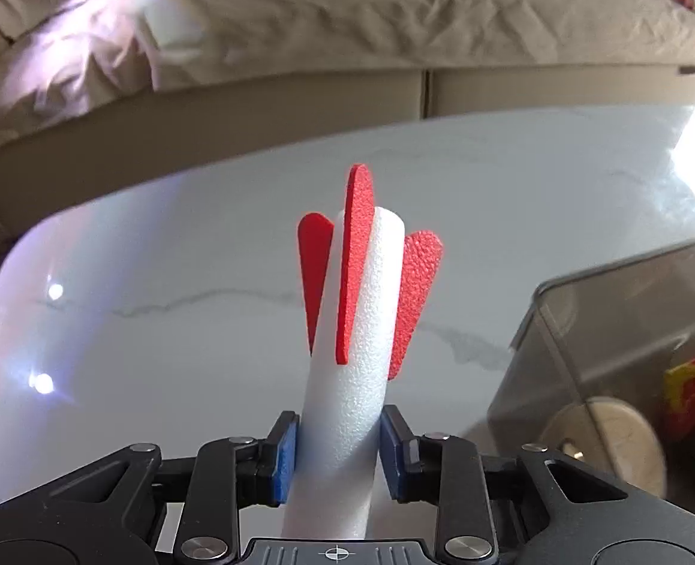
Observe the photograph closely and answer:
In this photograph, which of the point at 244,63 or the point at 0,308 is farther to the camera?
the point at 244,63

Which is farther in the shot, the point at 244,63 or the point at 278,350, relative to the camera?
the point at 244,63

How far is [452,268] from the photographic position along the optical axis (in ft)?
1.24

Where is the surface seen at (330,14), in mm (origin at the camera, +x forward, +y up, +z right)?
(733, 500, -29)

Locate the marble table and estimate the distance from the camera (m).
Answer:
(155, 274), 0.393 m

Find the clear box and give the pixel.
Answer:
(635,298)

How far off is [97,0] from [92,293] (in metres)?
0.99

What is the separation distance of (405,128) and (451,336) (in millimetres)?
272

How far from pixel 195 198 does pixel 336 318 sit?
1.183 ft

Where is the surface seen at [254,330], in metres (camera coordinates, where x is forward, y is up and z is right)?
(0.353, -0.038, -0.074)

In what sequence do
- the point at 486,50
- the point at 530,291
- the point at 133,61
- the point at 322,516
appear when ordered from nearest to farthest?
1. the point at 322,516
2. the point at 530,291
3. the point at 133,61
4. the point at 486,50

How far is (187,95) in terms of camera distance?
2.533 ft

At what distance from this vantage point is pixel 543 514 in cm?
6.9

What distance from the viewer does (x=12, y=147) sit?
725mm

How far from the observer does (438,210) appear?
0.42 meters

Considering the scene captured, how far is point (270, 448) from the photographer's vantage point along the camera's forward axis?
10.5cm

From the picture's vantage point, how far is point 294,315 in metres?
0.36

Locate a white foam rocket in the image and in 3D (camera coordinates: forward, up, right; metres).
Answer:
[365,328], at (0.137, -0.014, 0.005)

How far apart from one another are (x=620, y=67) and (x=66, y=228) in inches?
47.93

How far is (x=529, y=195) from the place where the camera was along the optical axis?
42.9 cm
